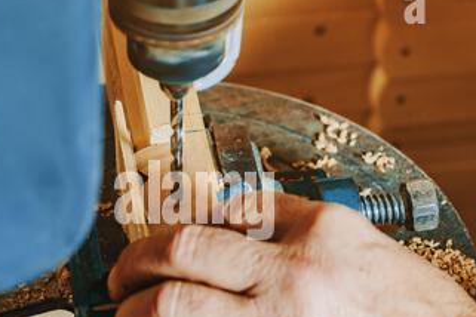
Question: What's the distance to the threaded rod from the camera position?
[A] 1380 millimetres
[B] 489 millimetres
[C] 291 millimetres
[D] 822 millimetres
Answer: [B]

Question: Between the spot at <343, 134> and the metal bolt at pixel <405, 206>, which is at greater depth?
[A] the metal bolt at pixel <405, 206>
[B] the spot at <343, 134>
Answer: [B]

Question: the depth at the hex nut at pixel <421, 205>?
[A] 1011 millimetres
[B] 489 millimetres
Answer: [B]

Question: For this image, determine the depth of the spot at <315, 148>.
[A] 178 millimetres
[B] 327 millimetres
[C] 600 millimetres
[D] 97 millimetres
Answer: [C]

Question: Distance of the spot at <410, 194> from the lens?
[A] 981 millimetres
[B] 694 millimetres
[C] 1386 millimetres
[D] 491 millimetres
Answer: [D]

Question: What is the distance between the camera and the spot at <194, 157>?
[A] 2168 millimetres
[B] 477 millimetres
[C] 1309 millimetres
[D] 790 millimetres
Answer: [B]

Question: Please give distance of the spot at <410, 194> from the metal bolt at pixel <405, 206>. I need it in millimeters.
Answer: 5 millimetres.

